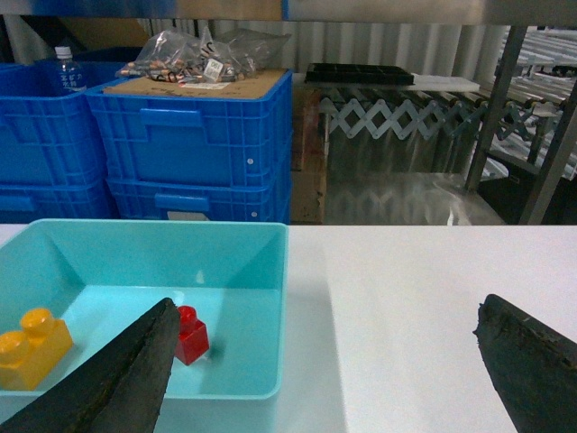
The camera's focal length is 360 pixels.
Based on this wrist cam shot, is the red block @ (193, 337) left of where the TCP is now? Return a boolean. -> true
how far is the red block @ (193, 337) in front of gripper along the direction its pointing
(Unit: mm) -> 186
